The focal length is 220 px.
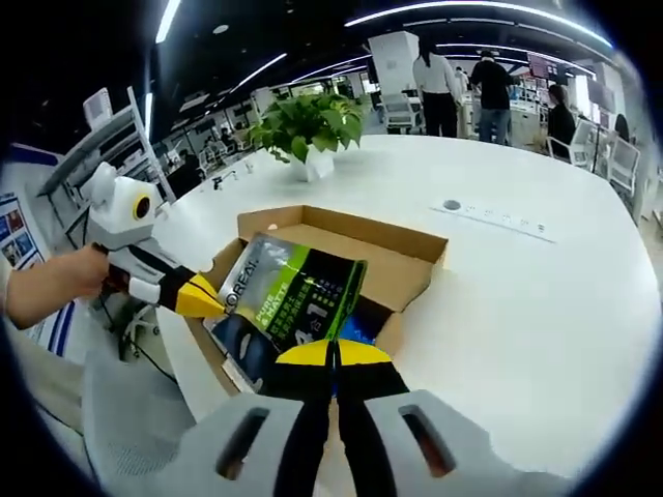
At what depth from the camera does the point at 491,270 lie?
0.266 meters

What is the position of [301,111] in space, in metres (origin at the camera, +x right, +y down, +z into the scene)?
(-0.085, -0.376, 0.527)

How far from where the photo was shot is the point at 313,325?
0.137 m

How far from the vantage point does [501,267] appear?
26.2 cm

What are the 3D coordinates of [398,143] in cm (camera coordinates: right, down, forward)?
(28.3, -43.7, 83.5)

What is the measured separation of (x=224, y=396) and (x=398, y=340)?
24.4 centimetres

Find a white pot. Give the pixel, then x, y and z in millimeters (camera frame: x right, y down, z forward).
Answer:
(320, 165), at (-38, -261, 680)

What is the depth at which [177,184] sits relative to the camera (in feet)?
6.679

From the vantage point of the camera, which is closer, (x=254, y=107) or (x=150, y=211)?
(x=150, y=211)

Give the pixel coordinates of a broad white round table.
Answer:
[539, 300]

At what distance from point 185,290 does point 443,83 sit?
2517 mm

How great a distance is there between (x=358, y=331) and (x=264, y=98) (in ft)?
22.814

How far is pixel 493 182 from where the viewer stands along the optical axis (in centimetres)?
44.2

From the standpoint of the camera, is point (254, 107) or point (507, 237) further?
point (254, 107)

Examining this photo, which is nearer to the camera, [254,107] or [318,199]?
[318,199]

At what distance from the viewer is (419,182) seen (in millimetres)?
525

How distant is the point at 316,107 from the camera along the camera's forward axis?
1.775ft

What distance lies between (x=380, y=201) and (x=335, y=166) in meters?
0.348

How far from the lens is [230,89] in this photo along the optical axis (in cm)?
456.2

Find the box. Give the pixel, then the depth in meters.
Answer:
[392,259], 0.306 meters
